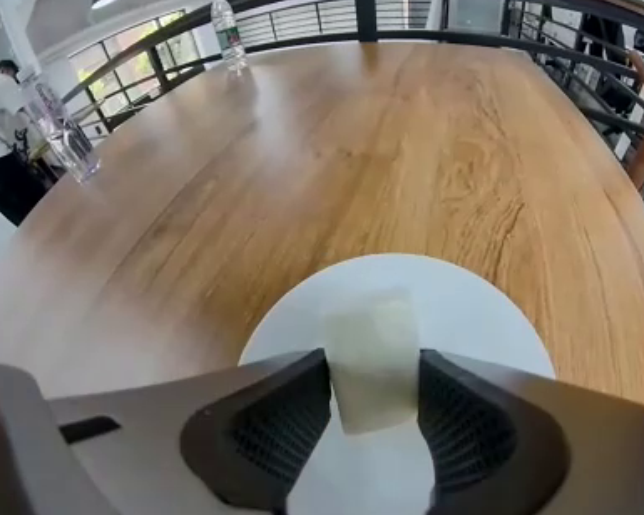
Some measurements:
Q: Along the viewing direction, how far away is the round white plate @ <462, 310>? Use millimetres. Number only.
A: 118
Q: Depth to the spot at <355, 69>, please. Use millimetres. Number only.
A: 400
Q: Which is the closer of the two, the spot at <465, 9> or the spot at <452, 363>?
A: spot at <452, 363>
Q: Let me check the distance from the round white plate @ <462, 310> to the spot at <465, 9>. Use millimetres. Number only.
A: 5791
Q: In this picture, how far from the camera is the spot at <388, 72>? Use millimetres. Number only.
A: 358
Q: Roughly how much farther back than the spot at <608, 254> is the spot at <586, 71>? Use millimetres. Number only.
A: 834
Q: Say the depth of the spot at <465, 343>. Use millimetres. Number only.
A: 111
